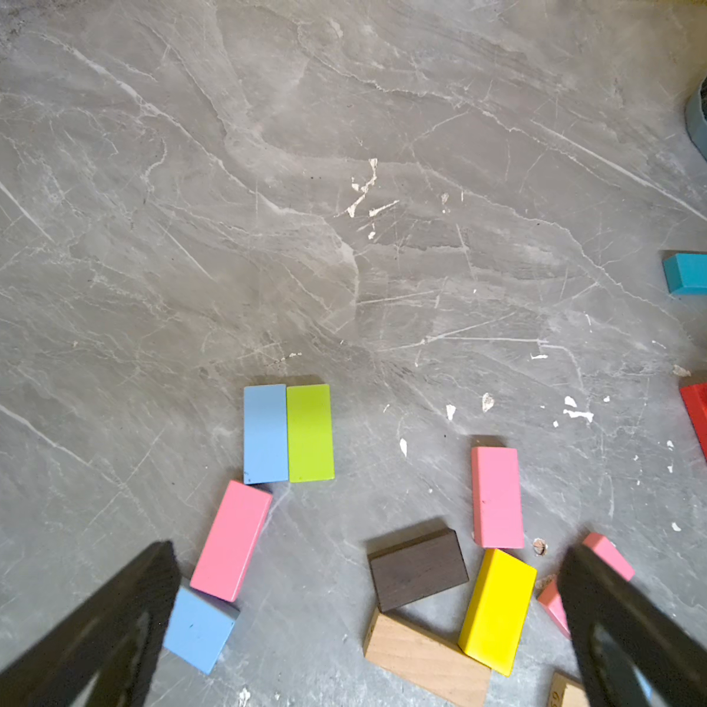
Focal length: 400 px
In the tool frame, what's the up-or-down component of the offset to the scattered building blocks from the tool axis? Use cm. Just the number. Count up as positive.
-16.5

The scattered building blocks is to the right of the end effector, true? Yes or no?
Yes

Find the distance between the scattered building blocks and the camera. Use cm. Just the number.
24.8

